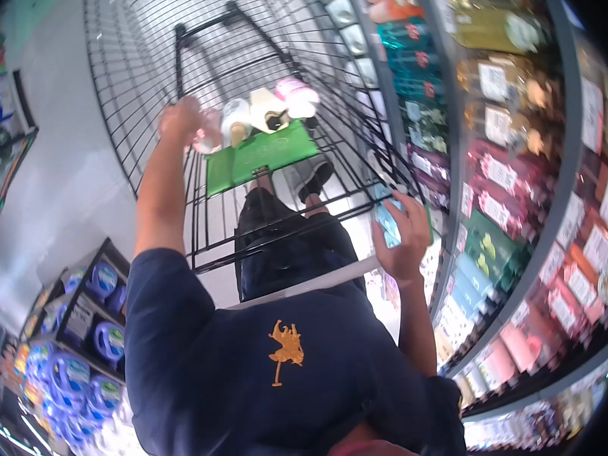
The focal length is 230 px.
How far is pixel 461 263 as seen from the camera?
69.0 centimetres

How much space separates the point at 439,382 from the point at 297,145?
1.787 feet

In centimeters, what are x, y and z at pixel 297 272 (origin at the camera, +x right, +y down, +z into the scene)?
(-1.4, 10.0, 52.1)

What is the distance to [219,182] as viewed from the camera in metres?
0.49

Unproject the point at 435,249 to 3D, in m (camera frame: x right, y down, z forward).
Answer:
(0.583, 0.092, 0.918)

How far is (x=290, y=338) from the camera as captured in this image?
226mm

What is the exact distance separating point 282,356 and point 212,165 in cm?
48.6

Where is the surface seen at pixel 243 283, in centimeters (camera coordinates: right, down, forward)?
(-14.3, 13.3, 53.3)

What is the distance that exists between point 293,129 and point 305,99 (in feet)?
0.27

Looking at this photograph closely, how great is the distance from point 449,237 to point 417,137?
1.164 feet

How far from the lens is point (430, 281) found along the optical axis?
1.06m

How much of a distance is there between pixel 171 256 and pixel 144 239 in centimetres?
4.9

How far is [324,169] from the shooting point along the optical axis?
1279 mm

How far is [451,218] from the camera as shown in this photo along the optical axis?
63.1 centimetres

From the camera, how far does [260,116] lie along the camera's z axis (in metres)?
0.51

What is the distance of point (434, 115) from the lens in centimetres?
56.0

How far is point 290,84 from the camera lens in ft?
1.84
